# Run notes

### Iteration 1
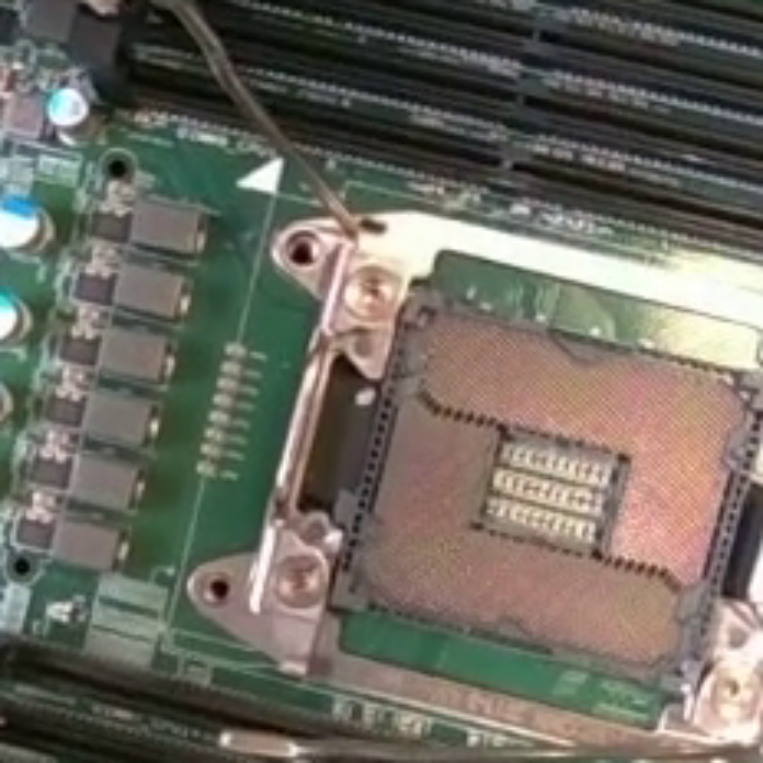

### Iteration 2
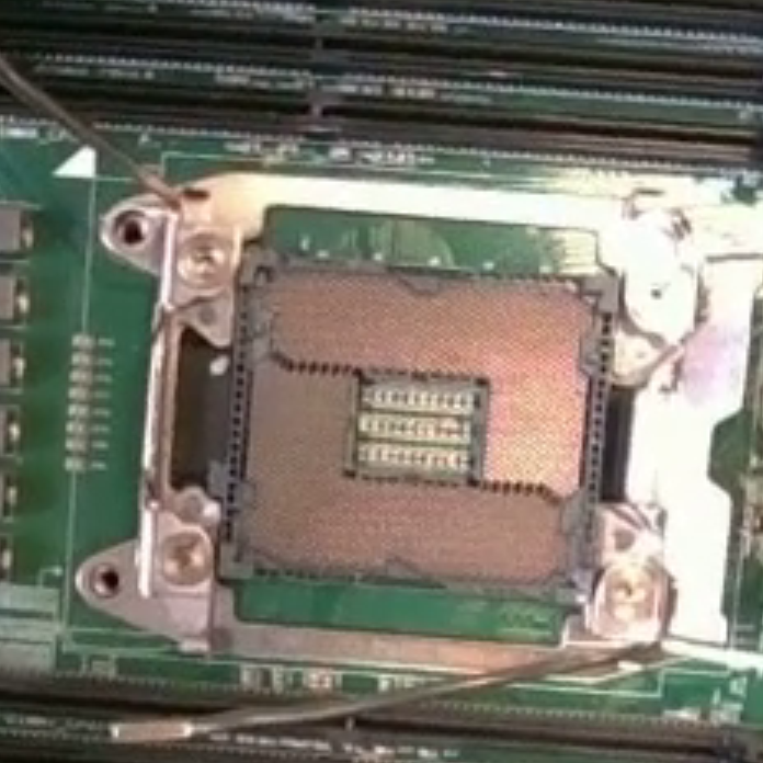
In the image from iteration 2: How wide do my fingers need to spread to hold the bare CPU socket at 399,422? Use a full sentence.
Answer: For the bare CPU socket at 399,422, the width is 59 millimeters.
